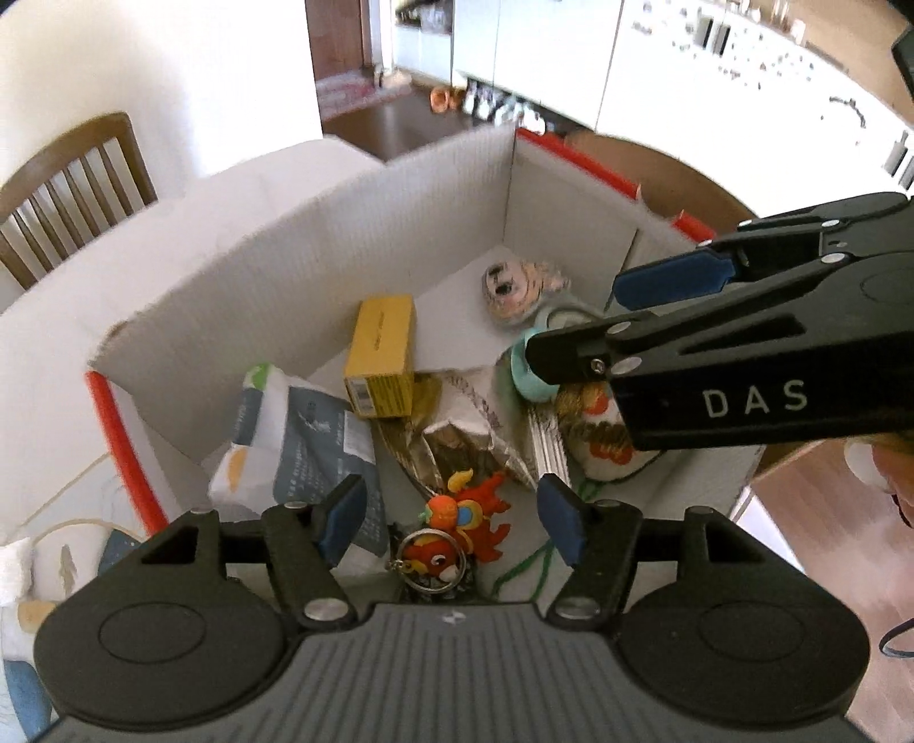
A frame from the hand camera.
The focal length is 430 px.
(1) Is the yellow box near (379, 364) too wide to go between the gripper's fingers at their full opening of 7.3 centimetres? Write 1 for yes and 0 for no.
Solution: 0
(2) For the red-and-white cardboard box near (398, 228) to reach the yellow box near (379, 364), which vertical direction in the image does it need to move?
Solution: Down.
